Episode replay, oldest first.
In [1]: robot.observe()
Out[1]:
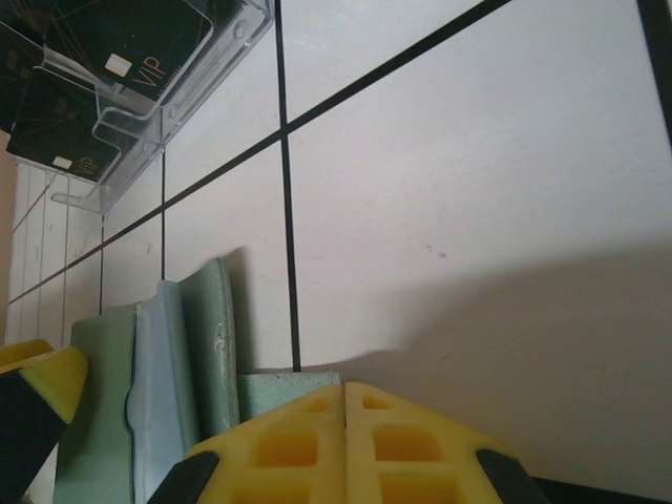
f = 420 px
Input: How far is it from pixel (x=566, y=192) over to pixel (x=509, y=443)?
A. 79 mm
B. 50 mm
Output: B
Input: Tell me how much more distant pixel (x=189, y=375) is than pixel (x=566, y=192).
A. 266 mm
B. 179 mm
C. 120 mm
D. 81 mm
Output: D
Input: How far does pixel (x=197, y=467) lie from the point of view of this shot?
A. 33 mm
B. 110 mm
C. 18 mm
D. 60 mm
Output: D
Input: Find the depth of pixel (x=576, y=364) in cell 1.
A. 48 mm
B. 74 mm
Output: B
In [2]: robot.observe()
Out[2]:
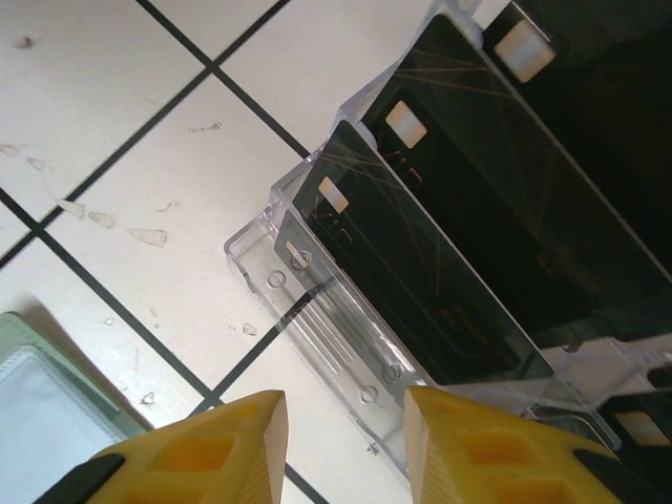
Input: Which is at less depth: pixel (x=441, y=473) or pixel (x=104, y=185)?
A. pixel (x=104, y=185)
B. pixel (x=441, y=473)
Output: B
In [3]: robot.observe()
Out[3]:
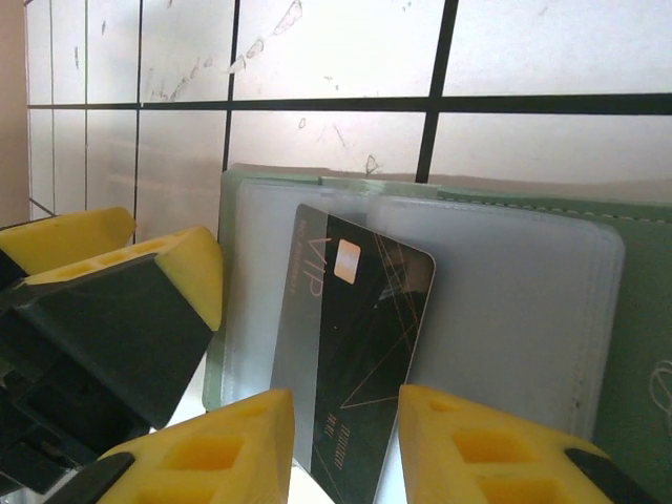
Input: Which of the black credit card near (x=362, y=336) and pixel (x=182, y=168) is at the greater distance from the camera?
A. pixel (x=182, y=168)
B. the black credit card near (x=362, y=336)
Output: A
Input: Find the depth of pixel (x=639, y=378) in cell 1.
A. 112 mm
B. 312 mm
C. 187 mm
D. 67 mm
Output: D
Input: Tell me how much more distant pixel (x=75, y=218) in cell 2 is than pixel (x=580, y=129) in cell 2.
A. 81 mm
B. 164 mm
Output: A
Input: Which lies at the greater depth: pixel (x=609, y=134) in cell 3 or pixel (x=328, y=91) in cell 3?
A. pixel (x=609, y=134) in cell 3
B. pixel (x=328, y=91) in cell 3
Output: B
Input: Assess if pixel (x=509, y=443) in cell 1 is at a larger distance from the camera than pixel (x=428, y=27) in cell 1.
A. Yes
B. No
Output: B
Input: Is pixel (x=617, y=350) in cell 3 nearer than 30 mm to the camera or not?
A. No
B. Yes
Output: A
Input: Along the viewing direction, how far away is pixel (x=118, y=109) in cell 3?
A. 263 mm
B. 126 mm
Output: A
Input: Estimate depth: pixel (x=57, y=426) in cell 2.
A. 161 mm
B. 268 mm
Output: A
